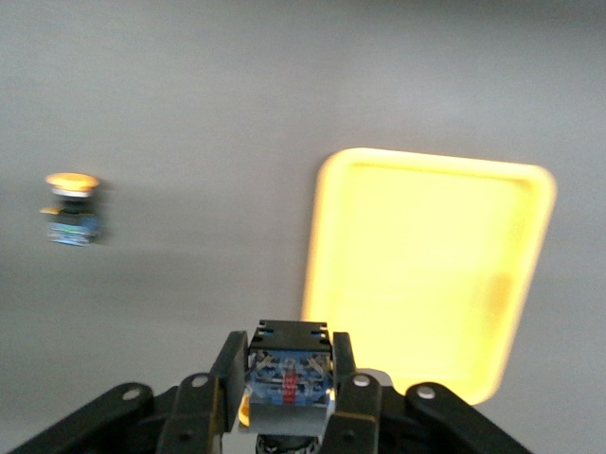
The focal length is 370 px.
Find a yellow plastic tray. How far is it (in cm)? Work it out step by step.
Pixel: (423, 251)
Opposite edges: (309, 262), (527, 287)
Apparent size = √((527 - 309)² + (287 - 262)²) = 219 px
Real size ≈ 27.3 cm
Distance from the camera = focal length · real size / apparent size = 370 · 27.3 / 219 = 46.1 cm
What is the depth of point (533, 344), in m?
0.51
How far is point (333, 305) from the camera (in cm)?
47.9
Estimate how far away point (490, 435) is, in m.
0.09
